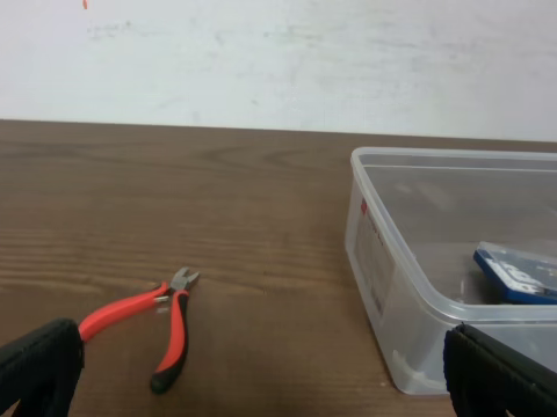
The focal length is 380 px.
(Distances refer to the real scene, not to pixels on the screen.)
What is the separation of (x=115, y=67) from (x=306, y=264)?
404 millimetres

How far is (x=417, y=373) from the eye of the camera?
234 mm

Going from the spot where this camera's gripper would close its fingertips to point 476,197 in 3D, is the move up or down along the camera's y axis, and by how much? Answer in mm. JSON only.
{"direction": "up", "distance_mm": 45}

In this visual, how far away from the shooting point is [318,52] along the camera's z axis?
0.537 meters

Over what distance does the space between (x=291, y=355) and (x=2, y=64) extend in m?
0.559

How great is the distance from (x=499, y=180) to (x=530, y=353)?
0.195 meters

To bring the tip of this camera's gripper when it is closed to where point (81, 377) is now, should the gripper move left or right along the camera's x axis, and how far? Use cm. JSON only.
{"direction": "left", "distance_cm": 12.5}

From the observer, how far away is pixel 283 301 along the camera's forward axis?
31.1 cm

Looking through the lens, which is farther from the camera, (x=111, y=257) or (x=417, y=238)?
(x=417, y=238)

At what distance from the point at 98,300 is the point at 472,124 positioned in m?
0.599

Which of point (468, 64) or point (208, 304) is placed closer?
point (208, 304)

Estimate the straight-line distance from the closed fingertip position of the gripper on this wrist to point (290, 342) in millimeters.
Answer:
195

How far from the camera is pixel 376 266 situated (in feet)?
0.899

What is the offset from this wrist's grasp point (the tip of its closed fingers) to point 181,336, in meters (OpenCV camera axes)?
(-0.065, 0.058, 0.171)

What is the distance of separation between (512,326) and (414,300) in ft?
0.156

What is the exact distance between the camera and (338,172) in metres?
0.503

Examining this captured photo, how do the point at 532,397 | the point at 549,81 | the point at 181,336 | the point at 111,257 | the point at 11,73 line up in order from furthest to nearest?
the point at 549,81, the point at 11,73, the point at 111,257, the point at 181,336, the point at 532,397

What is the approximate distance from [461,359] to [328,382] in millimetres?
185

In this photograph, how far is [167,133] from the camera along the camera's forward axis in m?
0.559

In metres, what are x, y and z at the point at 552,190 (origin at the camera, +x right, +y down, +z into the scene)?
(0.275, -0.018, 0.384)

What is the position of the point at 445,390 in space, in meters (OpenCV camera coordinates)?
(0.108, 0.119, 0.247)

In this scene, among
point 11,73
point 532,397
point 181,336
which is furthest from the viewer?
point 11,73

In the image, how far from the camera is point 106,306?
0.916 ft

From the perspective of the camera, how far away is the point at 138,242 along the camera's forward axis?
0.355 meters

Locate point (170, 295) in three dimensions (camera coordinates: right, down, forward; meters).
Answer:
(-0.088, 0.071, 0.302)

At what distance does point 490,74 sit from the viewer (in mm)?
572
